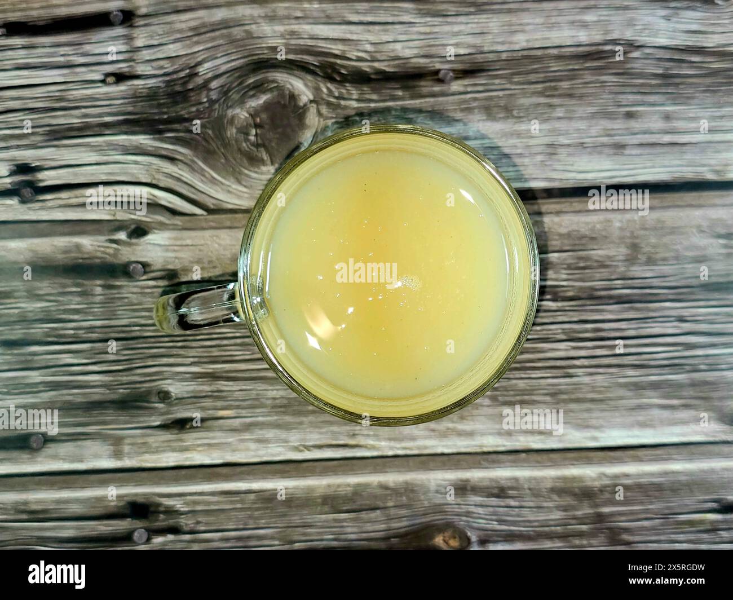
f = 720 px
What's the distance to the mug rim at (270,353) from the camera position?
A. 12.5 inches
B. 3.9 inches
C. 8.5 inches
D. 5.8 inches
C. 8.5 inches
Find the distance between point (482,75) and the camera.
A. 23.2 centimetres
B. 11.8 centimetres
A. 23.2 centimetres
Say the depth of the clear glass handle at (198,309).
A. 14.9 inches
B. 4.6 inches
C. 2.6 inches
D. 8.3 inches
D. 8.3 inches
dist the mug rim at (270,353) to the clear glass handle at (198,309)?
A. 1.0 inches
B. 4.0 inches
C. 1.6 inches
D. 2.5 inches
A. 1.0 inches
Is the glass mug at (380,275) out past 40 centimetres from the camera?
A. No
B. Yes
A. No
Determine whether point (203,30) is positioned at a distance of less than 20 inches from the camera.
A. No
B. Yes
B. Yes
